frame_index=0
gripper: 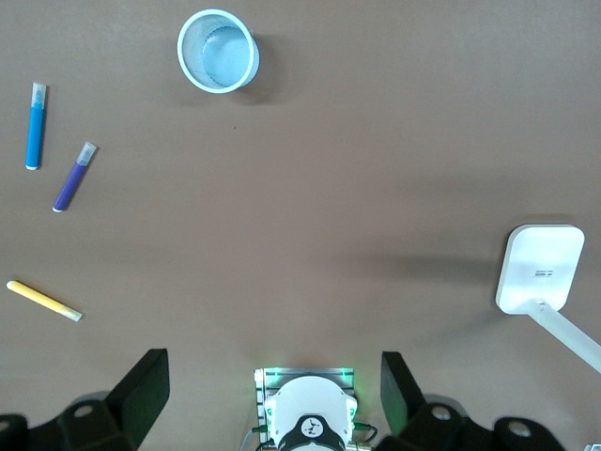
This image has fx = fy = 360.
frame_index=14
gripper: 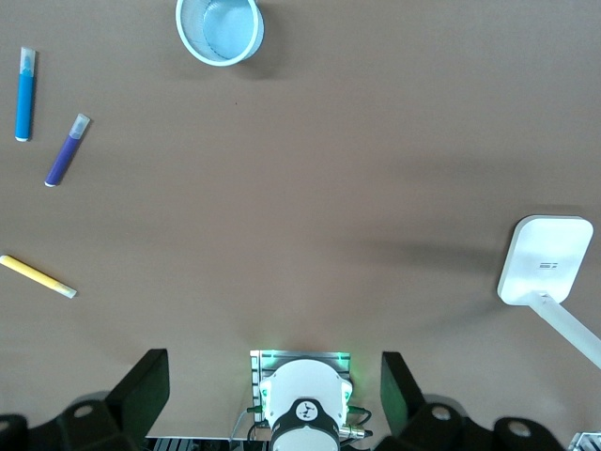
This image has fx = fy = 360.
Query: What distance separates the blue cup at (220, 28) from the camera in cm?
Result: 47.8
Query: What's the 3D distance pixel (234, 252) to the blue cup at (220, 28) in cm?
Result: 33.9
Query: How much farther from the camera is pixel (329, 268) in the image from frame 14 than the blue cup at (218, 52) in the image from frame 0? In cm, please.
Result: 12.4
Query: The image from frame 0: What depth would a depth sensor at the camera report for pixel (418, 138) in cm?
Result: 55.5
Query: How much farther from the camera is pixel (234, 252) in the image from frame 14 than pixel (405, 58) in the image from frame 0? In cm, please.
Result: 10.7
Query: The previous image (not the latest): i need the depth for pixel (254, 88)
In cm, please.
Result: 53.0
